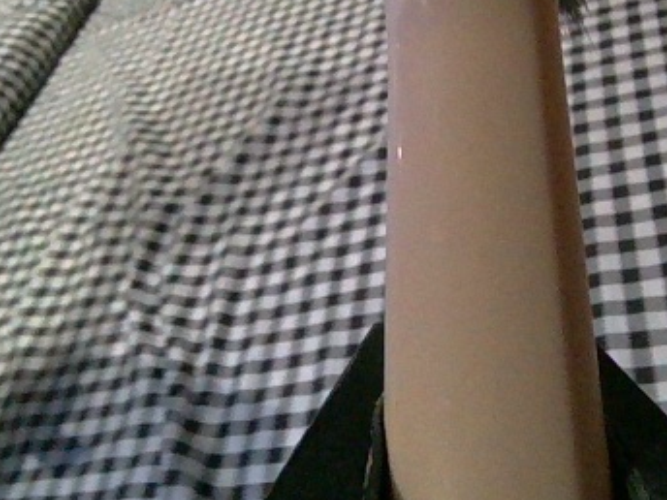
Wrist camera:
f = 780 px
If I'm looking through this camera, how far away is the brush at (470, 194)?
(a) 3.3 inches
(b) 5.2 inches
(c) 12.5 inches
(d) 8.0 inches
a
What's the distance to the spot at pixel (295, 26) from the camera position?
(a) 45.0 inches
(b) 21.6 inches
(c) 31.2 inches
c
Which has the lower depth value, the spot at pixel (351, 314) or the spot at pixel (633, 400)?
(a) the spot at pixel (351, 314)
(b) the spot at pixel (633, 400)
b
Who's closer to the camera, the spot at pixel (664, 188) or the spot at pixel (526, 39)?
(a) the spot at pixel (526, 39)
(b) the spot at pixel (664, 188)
a
